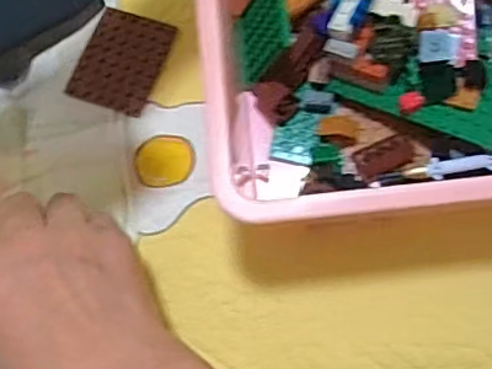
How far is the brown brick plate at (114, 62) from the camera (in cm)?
41.6
